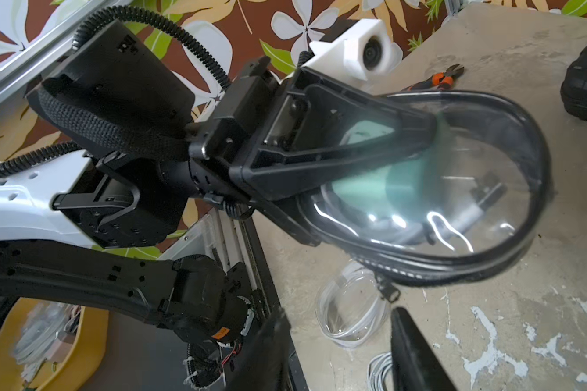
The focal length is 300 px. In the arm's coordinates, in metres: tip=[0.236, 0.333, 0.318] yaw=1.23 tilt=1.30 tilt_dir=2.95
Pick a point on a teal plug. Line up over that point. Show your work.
Teal plug: pixel (372, 176)
Where the gripper would land: below the image
Error right in the image ≈ 0.017 m
Error up in the image ≈ 0.052 m
Image right, in the arm's axes = (cos(yaw), sin(yaw)) = (cos(1.23), sin(1.23)) = (0.334, 0.942)
Image up, in the arm's axes = (-sin(yaw), cos(yaw)) = (-0.942, 0.334)
Move = error right × image right + error up × image up = 0.017 × (0.334, 0.942) + 0.052 × (-0.942, 0.334) = (-0.043, 0.033) m
Goal = tip + move = (0.236, 0.333) + (-0.043, 0.033) = (0.193, 0.366) m
Length of the move = √((-0.043)² + 0.033²) = 0.054 m
Lined up before the move (within 0.02 m)? 0.054 ≥ 0.02, so no
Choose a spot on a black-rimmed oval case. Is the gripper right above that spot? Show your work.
Black-rimmed oval case: pixel (486, 214)
Where the gripper would land: below the image
Error right in the image ≈ 0.053 m
Error up in the image ≈ 0.028 m
Image right, in the arm's axes = (cos(yaw), sin(yaw)) = (cos(1.23), sin(1.23)) = (0.334, 0.942)
Image up, in the arm's axes = (-sin(yaw), cos(yaw)) = (-0.942, 0.334)
Move = error right × image right + error up × image up = 0.053 × (0.334, 0.942) + 0.028 × (-0.942, 0.334) = (-0.009, 0.059) m
Goal = tip + move = (0.236, 0.333) + (-0.009, 0.059) = (0.227, 0.392) m
Length of the move = √((-0.009)² + 0.059²) = 0.060 m
Lined up (within 0.02 m)? 0.060 ≥ 0.02, so no
